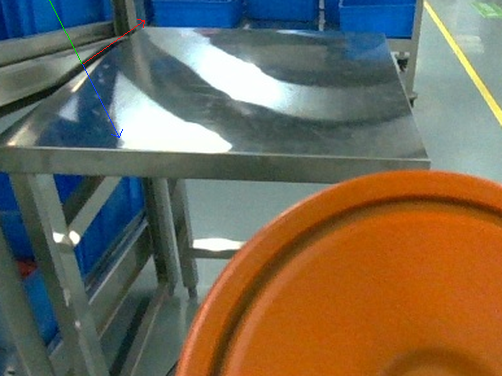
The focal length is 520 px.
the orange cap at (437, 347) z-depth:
8.5 cm.
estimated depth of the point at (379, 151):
64.0 cm.
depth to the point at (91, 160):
66.8 cm.
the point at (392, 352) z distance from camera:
8.6 cm.
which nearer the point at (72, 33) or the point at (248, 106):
The point at (248, 106).
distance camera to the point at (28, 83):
79.8 cm.
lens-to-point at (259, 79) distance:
89.1 cm.
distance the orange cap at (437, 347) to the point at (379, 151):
57.6 cm.
